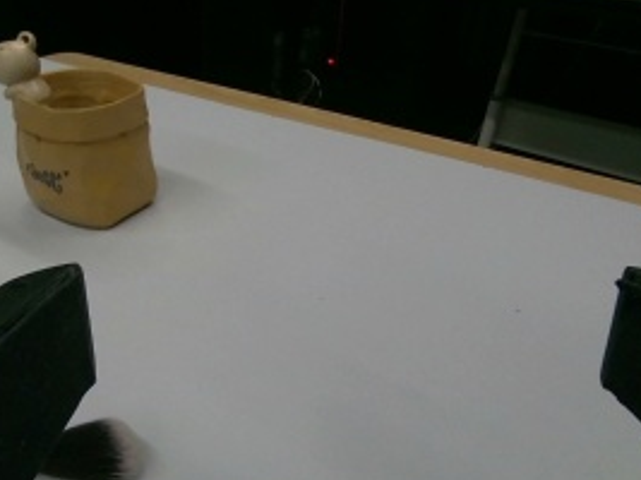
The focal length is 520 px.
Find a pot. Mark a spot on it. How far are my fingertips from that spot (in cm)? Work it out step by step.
Where the fingertips would meet: pixel (340, 292), depth ≈ 11.2 cm
Pot: pixel (82, 152), depth ≈ 29.1 cm
Ahead = object depth − fingertip depth = 29.1 − 11.2 = 17.9 cm
Right of the fingertips ≈ -13.0 cm
Down from the fingertips ≈ -6.8 cm
Distance = √(ahead² + right² + down²) = √(17.9² + (-13.0)² + (-6.8)²) = 23.1 cm
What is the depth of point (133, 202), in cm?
32.6
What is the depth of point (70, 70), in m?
0.329
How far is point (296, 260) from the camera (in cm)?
30.6
